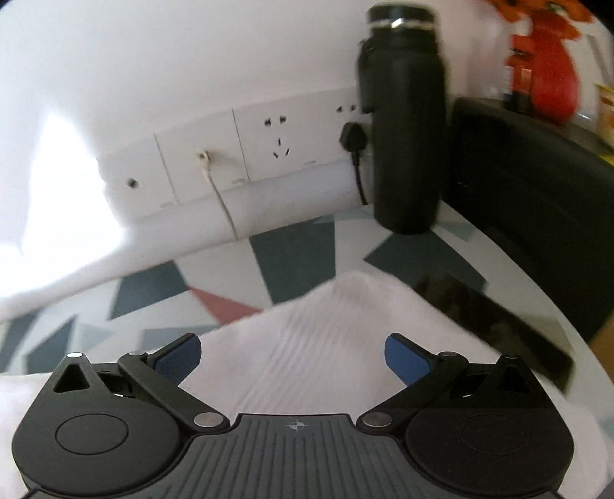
does the black bottle seen at (405, 127) exceed 400 mm in distance from the camera
(yes/no) -> no
does the point at (217, 112) exceed 410 mm in distance from the camera
(yes/no) -> no
does the point at (510, 164) exceed 500 mm in distance from the camera
(yes/no) -> no
does the point at (382, 37) exceed 300 mm in distance from the camera
(yes/no) -> no
does the point at (233, 37) exceed 100 mm in distance from the camera
(yes/no) -> yes
does the point at (483, 155) exceed 170 mm in distance from the camera
(yes/no) -> yes
Between the black bottle seen at (405, 127) and the point at (217, 112), what's the distance? (in millimetres) No need to be exact. Leave out the unit. -> 187
